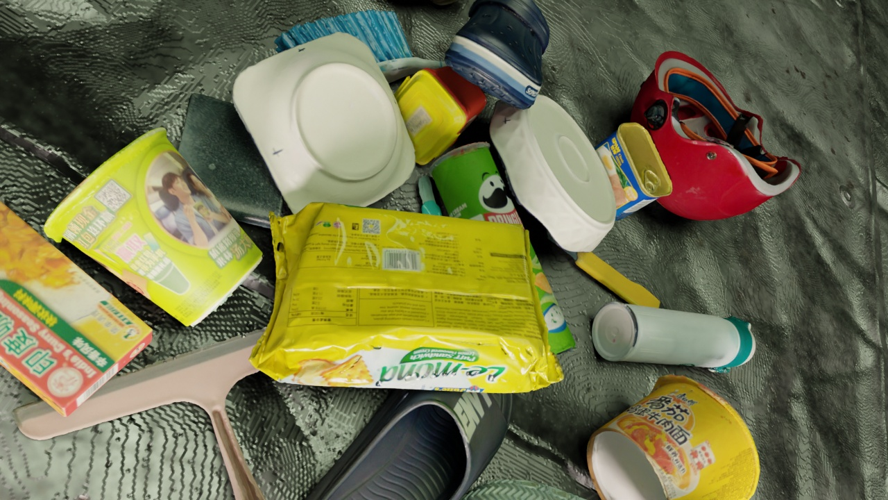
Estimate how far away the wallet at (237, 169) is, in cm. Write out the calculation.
Opposite edges: (192, 94), (267, 228)
Actual size parallel to the image plane ~ 14.0 cm
Size in pixels = sqrt((267 - 192)**2 + (228 - 94)**2) = 154 px
Focal length ~ 640 px
Depth = focal length * actual size / size in pixels = 640 * 14.0 / 154 = 58.2 cm
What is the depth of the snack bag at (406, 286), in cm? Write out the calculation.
Opposite edges: (249, 359), (562, 371)
Actual size parallel to the image plane ~ 26.5 cm
Size in pixels = sqrt((562 - 249)**2 + (371 - 359)**2) = 313 px
Depth = focal length * actual size / size in pixels = 640 * 26.5 / 313 = 54.2 cm
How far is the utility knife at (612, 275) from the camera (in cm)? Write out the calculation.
Opposite edges: (571, 250), (656, 307)
Actual size parallel to the image plane ~ 12.5 cm
Size in pixels = sqrt((656 - 571)**2 + (307 - 250)**2) = 102 px
Depth = focal length * actual size / size in pixels = 640 * 12.5 / 102 = 78.4 cm
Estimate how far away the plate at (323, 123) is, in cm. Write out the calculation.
Opposite edges: (289, 49), (367, 206)
Actual size parallel to the image plane ~ 16.6 cm
Size in pixels = sqrt((367 - 289)**2 + (206 - 49)**2) = 175 px
Depth = focal length * actual size / size in pixels = 640 * 16.6 / 175 = 60.7 cm
